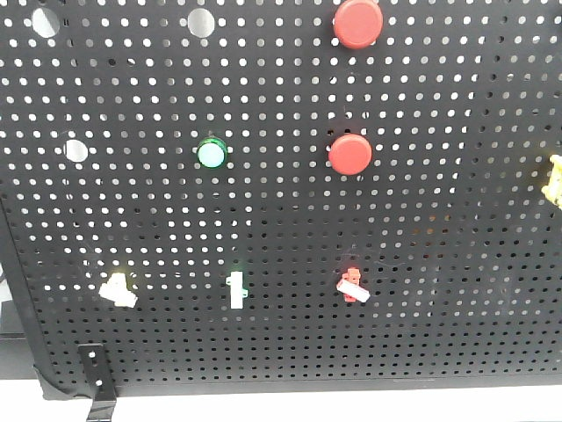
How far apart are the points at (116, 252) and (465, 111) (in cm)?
37.6
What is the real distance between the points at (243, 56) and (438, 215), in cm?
25.3
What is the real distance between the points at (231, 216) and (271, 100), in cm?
12.4
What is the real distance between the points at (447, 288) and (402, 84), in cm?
24.1
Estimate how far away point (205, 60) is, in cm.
37.2
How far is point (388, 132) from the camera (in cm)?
40.5
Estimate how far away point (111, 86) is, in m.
0.381
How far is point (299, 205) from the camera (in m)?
0.436
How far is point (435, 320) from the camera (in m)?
0.510
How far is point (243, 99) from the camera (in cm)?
38.7
